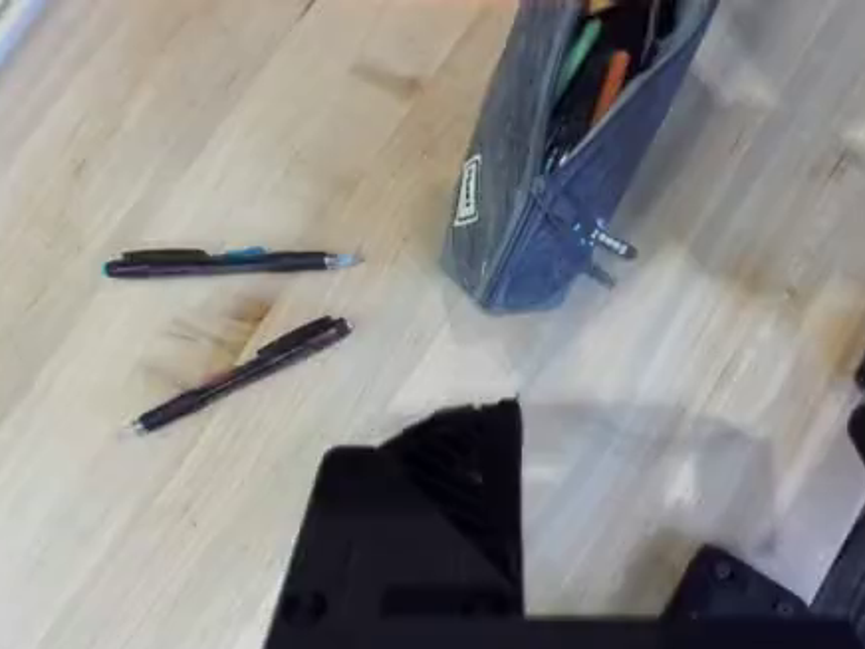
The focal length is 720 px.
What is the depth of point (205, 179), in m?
0.44
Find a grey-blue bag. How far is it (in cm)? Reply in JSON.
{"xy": [526, 235], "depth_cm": 35.8}
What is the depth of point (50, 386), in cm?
41.8
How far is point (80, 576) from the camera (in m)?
0.41
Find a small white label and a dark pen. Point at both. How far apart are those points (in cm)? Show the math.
Small white label: at (465, 211), depth: about 39.3 cm
Dark pen: at (316, 336), depth: about 41.8 cm
Offset across the image: about 11.1 cm
Depth offset = 41.8 - 39.3 = 2.5 cm
Distance = sqrt(offset across the image^2 + depth offset^2) = sqrt(11.1^2 + 2.5^2) = 11.4 cm
